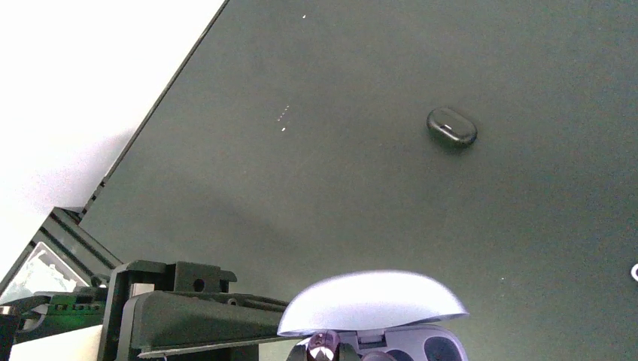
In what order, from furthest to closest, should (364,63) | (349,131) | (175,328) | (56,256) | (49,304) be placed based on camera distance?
(56,256)
(364,63)
(349,131)
(49,304)
(175,328)

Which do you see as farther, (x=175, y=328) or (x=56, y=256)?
(x=56, y=256)

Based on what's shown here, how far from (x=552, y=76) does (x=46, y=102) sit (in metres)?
0.753

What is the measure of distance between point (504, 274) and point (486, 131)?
0.179m

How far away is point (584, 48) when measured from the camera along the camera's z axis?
1.379 ft

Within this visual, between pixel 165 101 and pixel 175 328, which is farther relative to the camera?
pixel 165 101

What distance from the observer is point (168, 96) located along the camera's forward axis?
0.618m

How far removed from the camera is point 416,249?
39.8 centimetres

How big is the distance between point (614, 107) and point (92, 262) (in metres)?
0.777

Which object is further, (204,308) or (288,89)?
(288,89)

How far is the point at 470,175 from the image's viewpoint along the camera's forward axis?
0.408m

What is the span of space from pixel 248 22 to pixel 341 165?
36.2cm

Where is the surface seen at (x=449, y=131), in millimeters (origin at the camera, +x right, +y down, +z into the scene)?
(172, -63, 416)

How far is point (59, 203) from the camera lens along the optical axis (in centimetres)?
61.4

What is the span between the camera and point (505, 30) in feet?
1.512

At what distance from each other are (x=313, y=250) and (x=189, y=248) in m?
0.196

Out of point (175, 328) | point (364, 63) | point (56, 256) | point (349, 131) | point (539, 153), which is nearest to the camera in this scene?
point (175, 328)

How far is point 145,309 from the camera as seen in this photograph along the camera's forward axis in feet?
0.410

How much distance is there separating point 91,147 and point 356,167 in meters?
0.506

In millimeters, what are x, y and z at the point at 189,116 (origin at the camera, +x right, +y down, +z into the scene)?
(-226, -116, 584)

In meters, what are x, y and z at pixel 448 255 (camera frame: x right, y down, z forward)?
(0.158, 0.088, 0.385)

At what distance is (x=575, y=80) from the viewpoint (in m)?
0.410

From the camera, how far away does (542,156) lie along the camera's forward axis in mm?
391
